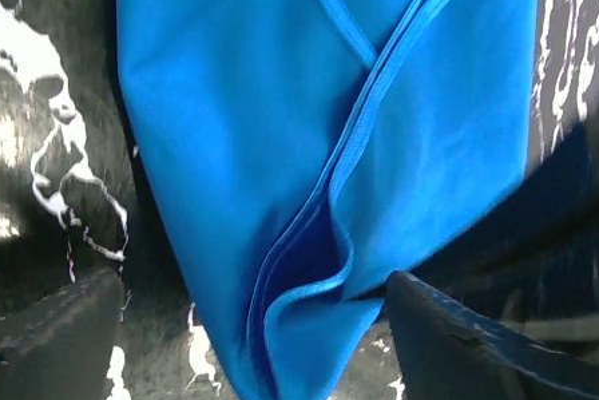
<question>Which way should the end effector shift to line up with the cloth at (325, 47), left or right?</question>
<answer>That's right.</answer>
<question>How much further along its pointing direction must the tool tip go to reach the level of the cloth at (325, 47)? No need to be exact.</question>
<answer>It's 10 cm.</answer>
